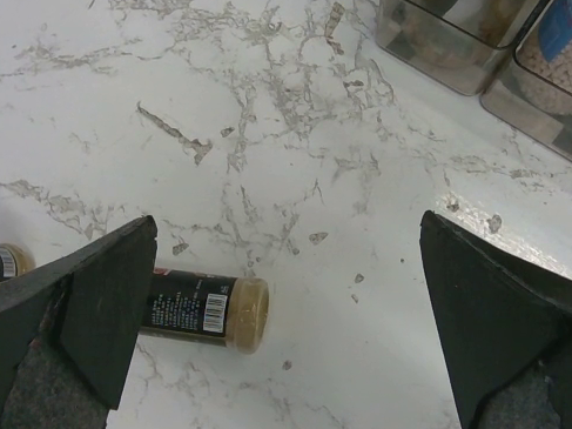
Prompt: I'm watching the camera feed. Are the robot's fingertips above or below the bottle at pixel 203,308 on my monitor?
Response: above

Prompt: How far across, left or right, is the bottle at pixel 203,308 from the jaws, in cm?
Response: left: 4.4

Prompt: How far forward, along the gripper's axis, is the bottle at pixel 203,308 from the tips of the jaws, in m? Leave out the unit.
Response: 0.016

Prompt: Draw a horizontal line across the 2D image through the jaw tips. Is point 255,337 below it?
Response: yes

